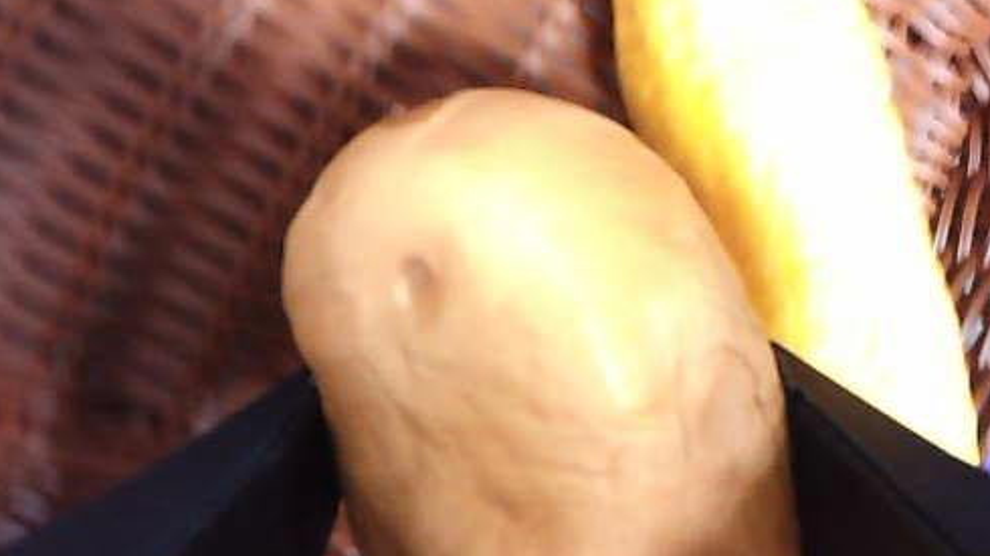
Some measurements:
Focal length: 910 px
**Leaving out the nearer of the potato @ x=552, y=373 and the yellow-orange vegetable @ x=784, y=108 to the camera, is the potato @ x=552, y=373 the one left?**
no

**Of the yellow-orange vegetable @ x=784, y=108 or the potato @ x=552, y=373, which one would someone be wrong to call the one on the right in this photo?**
the potato

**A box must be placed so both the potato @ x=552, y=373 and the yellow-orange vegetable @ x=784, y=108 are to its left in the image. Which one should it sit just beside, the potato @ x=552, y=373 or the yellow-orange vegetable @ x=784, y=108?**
the yellow-orange vegetable

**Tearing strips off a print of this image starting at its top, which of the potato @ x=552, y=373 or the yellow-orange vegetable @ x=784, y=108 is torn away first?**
the yellow-orange vegetable

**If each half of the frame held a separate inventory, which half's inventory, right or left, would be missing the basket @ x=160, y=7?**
right

